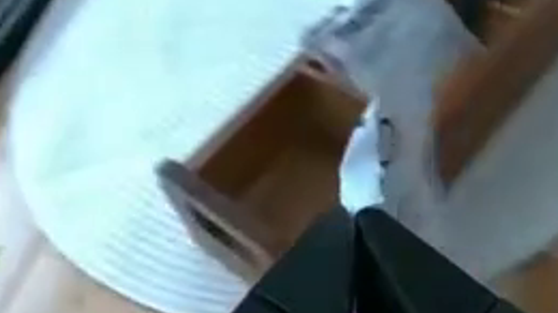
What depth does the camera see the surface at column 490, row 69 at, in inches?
11.7
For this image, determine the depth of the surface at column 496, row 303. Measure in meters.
0.074
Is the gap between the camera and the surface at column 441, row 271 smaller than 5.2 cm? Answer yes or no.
No
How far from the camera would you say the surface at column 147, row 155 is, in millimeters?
375
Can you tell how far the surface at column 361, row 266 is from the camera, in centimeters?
8.9
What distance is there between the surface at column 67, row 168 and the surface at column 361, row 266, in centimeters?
31.9
